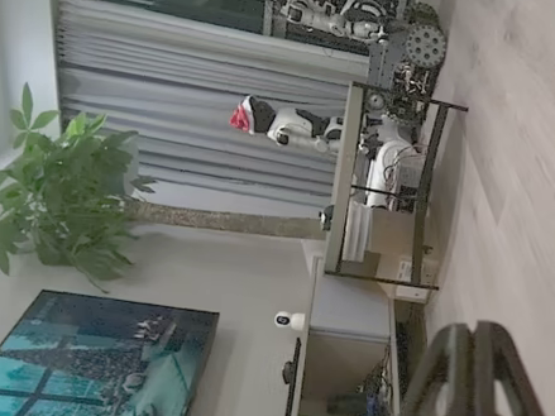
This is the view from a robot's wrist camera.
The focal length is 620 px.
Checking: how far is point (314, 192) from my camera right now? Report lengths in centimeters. About 398.1 cm from the camera.
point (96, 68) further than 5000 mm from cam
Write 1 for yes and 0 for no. 0
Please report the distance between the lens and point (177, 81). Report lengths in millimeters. Maybe 3979 mm.
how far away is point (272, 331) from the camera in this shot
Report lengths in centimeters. 286.7 cm, roughly.
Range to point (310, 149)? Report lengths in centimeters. Its depth is about 390.6 cm.
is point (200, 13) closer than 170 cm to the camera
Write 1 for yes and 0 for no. 0
